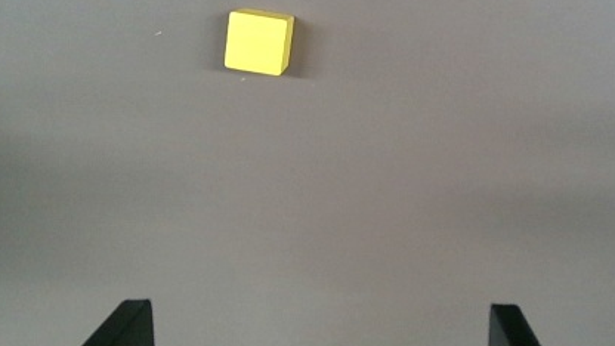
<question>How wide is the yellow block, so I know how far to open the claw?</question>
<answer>5.4 centimetres.</answer>
